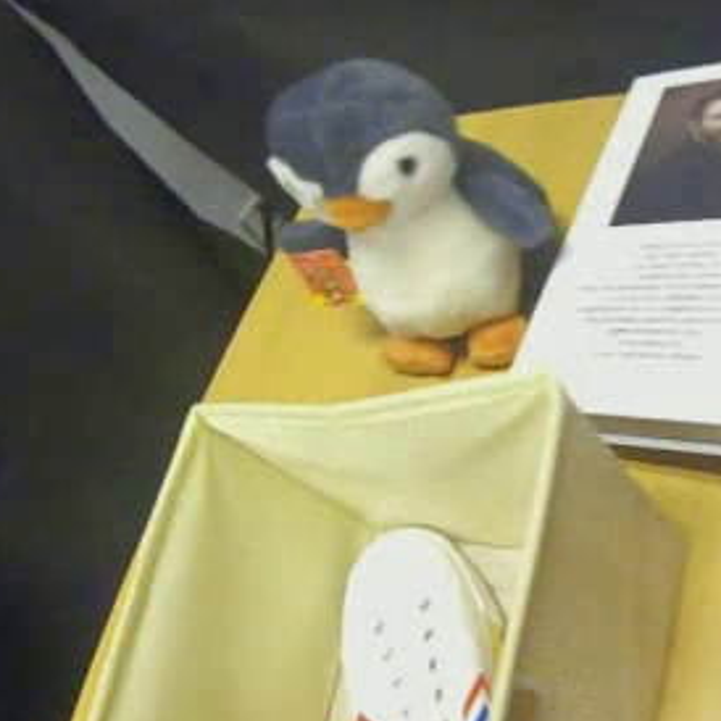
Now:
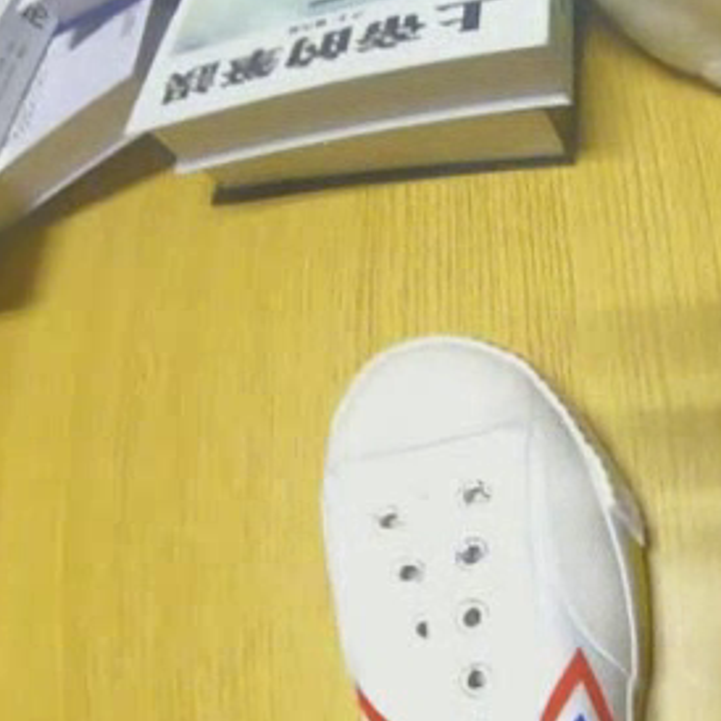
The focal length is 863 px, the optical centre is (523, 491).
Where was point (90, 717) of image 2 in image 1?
out of view
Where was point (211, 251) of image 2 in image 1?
out of view
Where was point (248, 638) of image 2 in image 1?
out of view
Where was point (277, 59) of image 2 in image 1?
out of view
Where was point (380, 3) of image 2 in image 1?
out of view
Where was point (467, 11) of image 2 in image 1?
out of view
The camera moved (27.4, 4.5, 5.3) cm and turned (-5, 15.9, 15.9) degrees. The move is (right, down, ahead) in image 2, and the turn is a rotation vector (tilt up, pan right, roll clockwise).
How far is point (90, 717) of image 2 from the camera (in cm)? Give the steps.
Match in image 1: out of view, so can't triangulate
Estimated depth ≈ 30.6 cm
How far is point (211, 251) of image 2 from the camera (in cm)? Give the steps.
Match in image 1: out of view, so can't triangulate
Estimated depth ≈ 34.5 cm
